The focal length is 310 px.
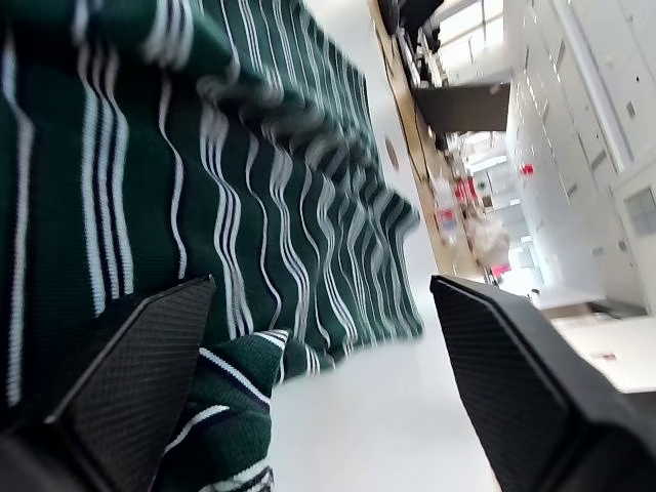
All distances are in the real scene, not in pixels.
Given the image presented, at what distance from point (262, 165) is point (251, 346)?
3.56 inches

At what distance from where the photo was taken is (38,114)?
0.081 m

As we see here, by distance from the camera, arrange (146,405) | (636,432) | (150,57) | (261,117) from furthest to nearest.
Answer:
(261,117) → (150,57) → (146,405) → (636,432)

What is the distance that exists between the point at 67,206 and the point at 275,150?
0.334ft

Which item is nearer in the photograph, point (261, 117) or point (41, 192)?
point (41, 192)

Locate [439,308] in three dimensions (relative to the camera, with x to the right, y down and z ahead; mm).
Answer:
(34, 13, 94)

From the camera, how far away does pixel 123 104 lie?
0.099 m

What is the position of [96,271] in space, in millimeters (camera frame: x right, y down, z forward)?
(-62, 1, 84)

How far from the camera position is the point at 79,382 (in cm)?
5.3

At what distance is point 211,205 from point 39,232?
5.1 cm

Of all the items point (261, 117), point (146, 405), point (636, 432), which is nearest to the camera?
point (636, 432)

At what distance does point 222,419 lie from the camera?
87 millimetres

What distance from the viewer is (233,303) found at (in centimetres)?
11.8

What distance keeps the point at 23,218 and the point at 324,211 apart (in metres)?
0.145

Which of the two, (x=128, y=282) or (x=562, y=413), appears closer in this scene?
(x=562, y=413)

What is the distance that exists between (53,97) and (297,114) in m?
0.107

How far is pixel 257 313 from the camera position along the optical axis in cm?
12.9

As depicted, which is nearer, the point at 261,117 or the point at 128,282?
the point at 128,282

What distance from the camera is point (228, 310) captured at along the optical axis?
0.115 metres

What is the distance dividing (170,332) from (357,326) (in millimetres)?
143

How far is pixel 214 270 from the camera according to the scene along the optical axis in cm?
11.3

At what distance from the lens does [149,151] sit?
0.334 feet

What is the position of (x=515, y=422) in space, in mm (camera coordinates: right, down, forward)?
(38, 32, 63)
